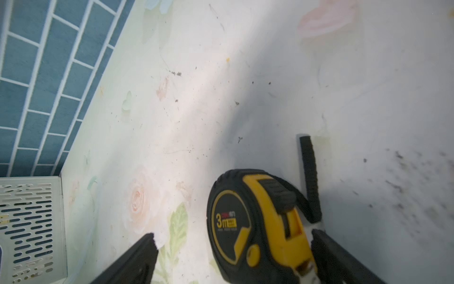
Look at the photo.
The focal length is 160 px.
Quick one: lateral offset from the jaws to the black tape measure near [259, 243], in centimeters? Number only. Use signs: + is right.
+1.4
